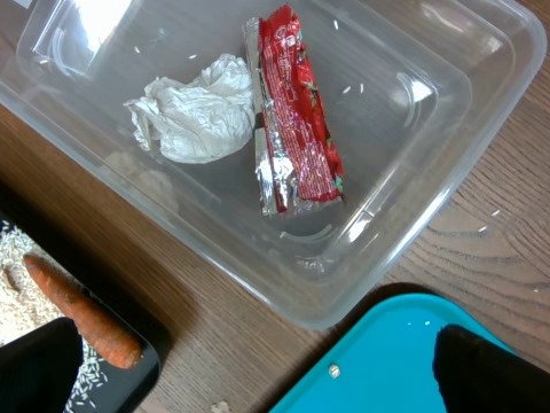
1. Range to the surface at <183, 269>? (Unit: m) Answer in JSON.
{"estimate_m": 0.31}
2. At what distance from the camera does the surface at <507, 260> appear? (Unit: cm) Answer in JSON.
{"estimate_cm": 28}
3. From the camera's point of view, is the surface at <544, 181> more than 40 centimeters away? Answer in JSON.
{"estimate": false}
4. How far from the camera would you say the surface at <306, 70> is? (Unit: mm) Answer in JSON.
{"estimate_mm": 241}
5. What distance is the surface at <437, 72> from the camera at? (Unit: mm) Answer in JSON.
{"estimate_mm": 279}
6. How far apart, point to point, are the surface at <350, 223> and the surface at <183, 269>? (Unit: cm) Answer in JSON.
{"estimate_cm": 14}
